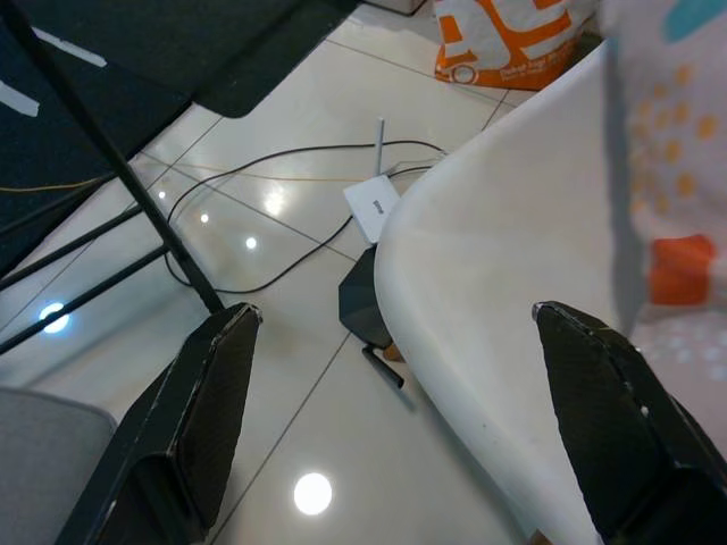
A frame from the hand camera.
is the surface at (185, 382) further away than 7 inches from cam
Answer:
no
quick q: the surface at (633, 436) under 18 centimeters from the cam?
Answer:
yes
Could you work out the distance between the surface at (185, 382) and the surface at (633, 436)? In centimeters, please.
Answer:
roughly 7.4 centimeters
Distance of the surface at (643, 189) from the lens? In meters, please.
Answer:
roughly 0.472 meters
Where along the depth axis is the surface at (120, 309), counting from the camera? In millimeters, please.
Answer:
roughly 881 millimeters
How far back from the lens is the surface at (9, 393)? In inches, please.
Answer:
roughly 17.7 inches
